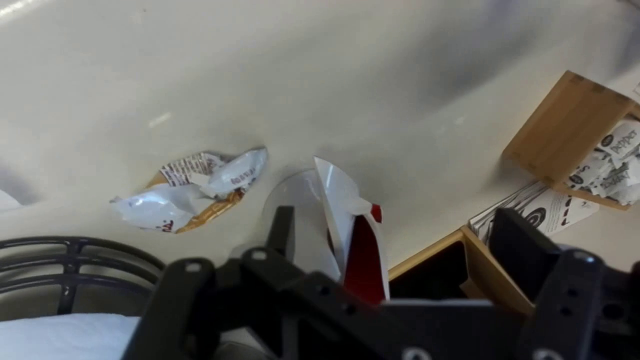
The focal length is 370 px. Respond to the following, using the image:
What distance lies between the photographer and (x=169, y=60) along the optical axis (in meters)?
0.195

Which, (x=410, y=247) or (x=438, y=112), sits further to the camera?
(x=410, y=247)

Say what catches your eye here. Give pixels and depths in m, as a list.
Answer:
- crumpled wrapper (190, 192): 0.226 m
- wooden organizer (430, 250): 0.419 m
- packet box (570, 130): 0.318 m

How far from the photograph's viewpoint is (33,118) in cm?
18.7

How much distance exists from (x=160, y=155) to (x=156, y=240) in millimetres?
73

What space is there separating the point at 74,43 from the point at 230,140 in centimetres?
9.5

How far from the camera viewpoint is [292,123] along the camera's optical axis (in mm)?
249

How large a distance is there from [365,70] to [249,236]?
15.9cm

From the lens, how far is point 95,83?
18.8 cm

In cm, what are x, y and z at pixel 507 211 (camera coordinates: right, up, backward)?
(7.5, -1.2, -14.9)

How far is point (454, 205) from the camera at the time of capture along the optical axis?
1.280 feet

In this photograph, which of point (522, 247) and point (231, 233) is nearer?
point (522, 247)

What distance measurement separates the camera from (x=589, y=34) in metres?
0.307

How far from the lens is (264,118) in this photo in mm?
238

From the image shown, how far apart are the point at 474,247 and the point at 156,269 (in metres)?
0.327

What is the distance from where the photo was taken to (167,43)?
0.190 metres

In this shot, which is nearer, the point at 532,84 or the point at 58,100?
the point at 58,100

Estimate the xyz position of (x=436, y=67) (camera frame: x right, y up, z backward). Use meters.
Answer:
(0.083, 0.083, -0.267)
